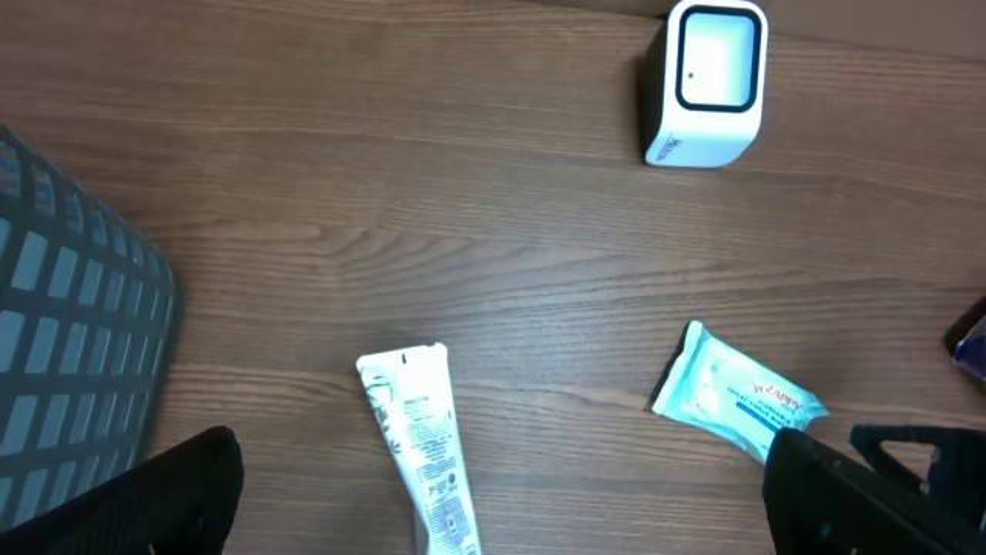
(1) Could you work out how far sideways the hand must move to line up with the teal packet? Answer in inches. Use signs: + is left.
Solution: -7.4
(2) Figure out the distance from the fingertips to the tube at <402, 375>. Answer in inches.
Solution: 11.8
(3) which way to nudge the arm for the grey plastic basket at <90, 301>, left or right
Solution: left
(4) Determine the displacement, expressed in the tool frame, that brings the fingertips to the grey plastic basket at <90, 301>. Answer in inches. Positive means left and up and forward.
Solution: (8.6, -2.2, 6.4)
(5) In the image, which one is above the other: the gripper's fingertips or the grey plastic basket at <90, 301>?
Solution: the grey plastic basket at <90, 301>
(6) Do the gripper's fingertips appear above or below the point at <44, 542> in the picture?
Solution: above
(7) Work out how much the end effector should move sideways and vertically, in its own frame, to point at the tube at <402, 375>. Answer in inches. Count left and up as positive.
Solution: (2.8, -6.4)
